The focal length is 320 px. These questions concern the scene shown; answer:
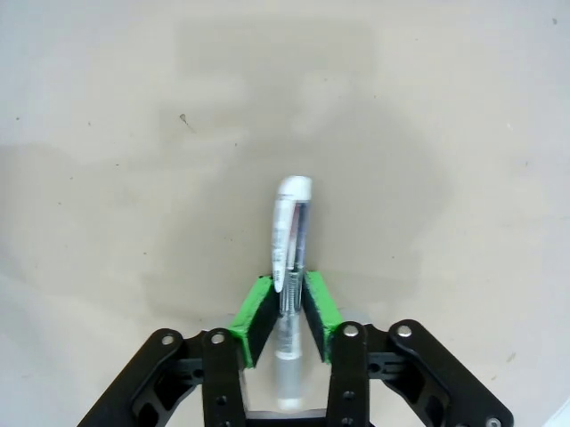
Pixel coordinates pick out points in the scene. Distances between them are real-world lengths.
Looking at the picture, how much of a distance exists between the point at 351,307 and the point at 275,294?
0.133ft

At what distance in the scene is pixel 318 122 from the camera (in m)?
0.121

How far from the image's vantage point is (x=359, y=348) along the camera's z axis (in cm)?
9.6

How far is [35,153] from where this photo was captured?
117mm

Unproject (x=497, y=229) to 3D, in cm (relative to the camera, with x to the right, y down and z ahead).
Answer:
(11.0, 0.5, 14.4)

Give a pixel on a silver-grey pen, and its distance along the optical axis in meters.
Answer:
(291,241), 0.133 meters

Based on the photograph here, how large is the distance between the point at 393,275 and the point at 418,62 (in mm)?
97

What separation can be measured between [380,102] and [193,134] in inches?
2.95

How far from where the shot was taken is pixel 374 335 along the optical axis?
0.108 metres

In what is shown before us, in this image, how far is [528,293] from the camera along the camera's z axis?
6.41 inches

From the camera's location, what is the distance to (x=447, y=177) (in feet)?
0.433

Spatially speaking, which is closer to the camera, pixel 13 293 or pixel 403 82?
pixel 403 82

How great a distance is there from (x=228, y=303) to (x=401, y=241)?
86 millimetres

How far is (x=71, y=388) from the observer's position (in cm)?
17.6

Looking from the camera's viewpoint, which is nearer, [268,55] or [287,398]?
[268,55]

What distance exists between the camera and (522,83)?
115mm

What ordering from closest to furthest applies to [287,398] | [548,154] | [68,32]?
[68,32] → [548,154] → [287,398]

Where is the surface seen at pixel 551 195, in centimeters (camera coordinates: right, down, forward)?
(15.0, -1.4, 13.8)
